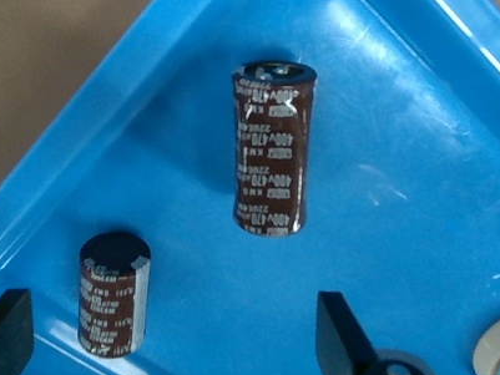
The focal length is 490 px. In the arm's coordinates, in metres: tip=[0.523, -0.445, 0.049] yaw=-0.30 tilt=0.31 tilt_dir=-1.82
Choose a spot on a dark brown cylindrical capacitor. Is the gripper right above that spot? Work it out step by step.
Dark brown cylindrical capacitor: at (273, 91)
Where the gripper would land: (178, 229)
Offset right in the picture ≈ 0.034 m
Offset up in the picture ≈ 0.071 m
Picture right, in the arm's axes = (cos(yaw), sin(yaw)) = (cos(-0.30), sin(-0.30)) = (0.955, -0.296)
Picture up, in the arm's axes = (-sin(yaw), cos(yaw)) = (0.296, 0.955)
Move = offset right × picture right + offset up × picture up = 0.034 × (0.955, -0.296) + 0.071 × (0.296, 0.955) = (0.053, 0.058) m
Target = tip + move = (0.523, -0.445) + (0.053, 0.058) = (0.576, -0.387) m
Distance to move = √(0.053² + 0.058²) = 0.079 m
Lined up (within 0.02 m)? 0.079 ≥ 0.02, so no
